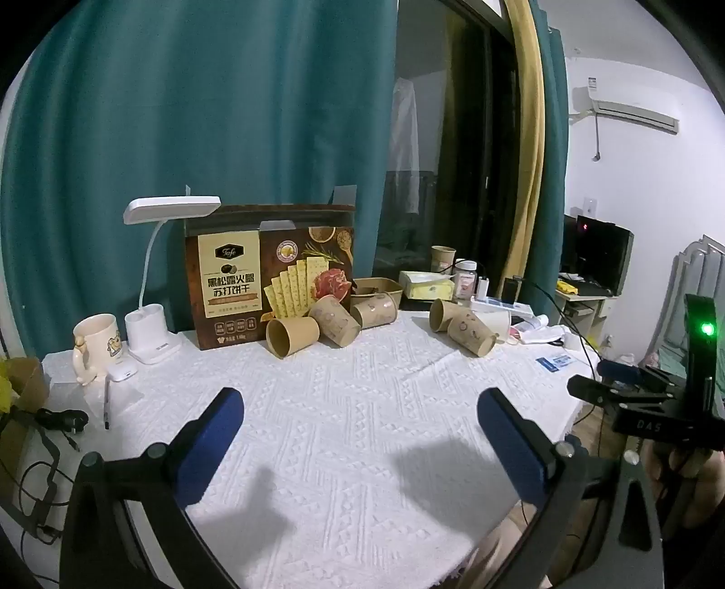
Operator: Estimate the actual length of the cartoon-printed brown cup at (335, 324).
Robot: 10.1 centimetres.
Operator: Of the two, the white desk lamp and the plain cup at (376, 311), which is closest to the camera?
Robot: The white desk lamp.
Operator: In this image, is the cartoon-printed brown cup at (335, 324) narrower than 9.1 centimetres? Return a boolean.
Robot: True
